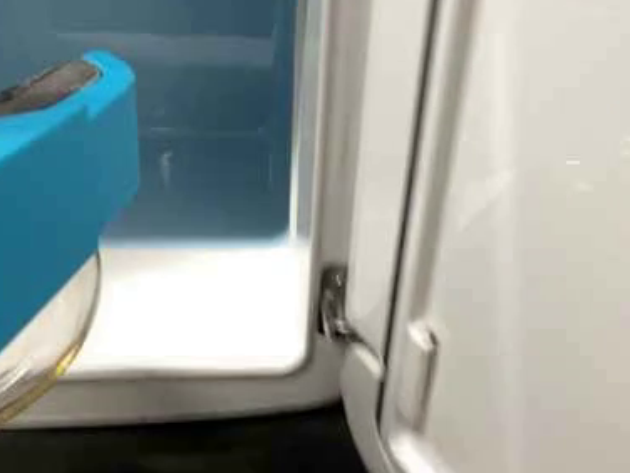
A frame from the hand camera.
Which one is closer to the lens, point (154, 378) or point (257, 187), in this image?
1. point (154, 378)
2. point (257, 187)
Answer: 1.
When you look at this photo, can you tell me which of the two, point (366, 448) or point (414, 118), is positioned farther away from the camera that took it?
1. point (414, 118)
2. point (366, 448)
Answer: 2.
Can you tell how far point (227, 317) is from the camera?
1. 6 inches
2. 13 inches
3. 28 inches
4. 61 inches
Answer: 2.
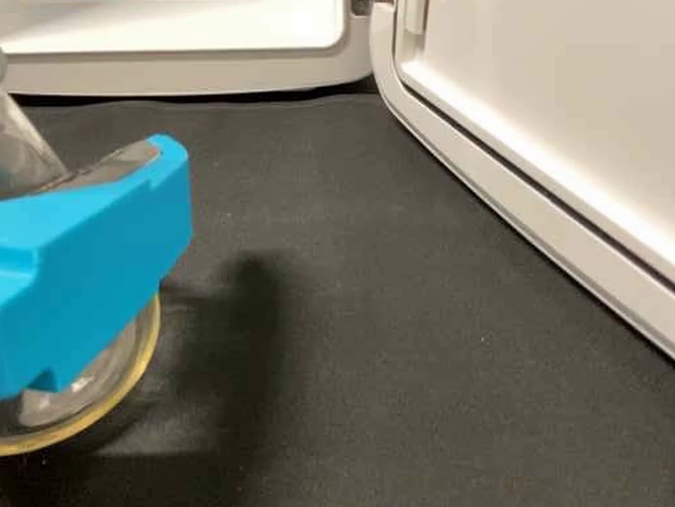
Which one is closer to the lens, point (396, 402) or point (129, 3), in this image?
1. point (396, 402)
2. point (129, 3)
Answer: 1.
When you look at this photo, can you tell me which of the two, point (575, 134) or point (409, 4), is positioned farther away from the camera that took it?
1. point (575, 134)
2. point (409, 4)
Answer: 2.
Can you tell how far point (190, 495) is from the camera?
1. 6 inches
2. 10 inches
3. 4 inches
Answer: 1.
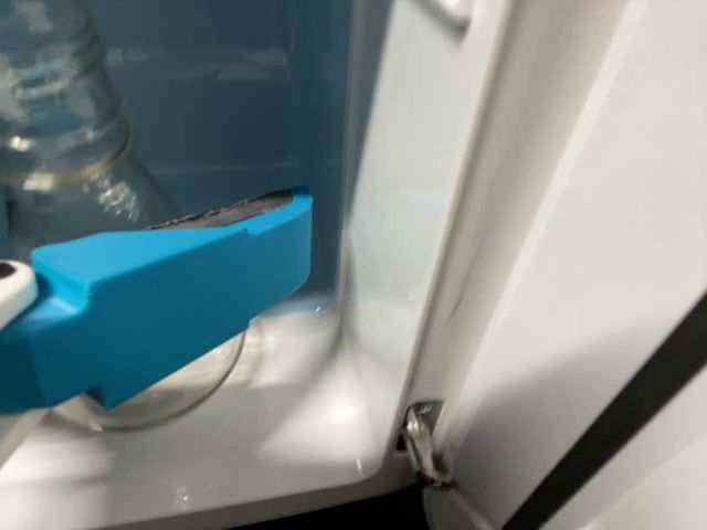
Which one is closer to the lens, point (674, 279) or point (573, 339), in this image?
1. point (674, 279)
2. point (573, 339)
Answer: 1.
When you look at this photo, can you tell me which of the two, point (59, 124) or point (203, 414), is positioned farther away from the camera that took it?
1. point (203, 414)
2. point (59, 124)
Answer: 1.
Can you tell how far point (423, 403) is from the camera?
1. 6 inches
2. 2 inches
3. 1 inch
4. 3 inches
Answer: 1.
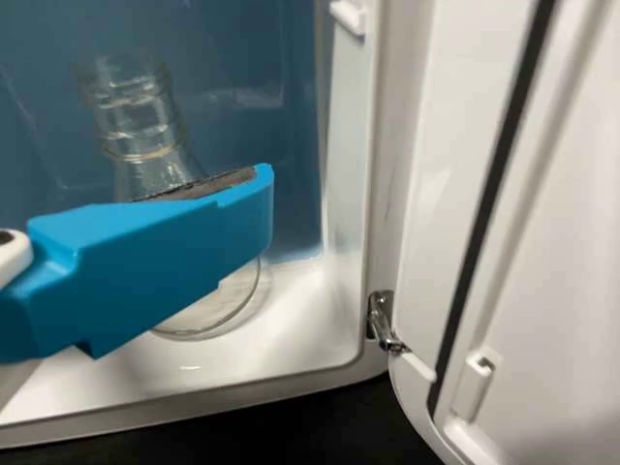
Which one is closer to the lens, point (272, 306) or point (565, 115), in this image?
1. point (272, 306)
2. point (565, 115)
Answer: 2.
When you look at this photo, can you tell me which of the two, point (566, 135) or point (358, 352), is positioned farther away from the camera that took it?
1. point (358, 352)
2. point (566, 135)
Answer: 1.
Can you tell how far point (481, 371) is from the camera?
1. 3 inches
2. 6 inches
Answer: 2.
